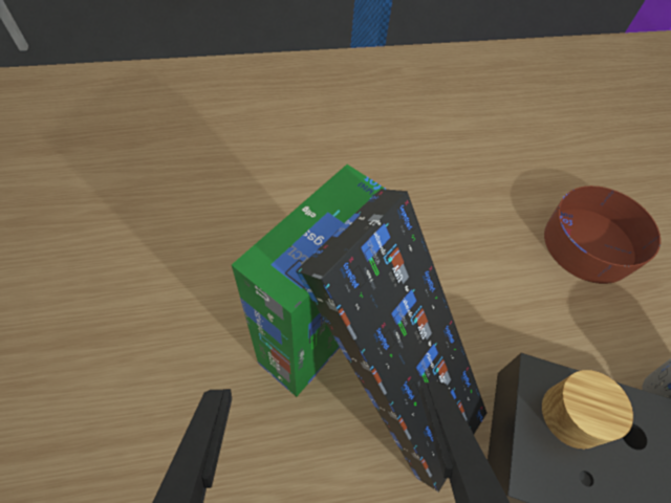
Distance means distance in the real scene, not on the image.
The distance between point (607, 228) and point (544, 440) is 32.1cm.
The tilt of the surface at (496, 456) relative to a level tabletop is 90°.
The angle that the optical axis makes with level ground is 57°.
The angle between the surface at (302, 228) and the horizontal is 0°.
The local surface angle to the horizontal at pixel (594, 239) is 0°.
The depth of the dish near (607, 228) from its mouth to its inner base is 4.1cm.
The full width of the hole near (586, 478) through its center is 1.2cm.
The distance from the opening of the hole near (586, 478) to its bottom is 0.5cm.
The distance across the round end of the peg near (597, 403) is 5.4cm.
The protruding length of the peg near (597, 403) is 3.8cm.
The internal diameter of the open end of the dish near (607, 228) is 11.3cm.
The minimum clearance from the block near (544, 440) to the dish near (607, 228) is 14.3cm.
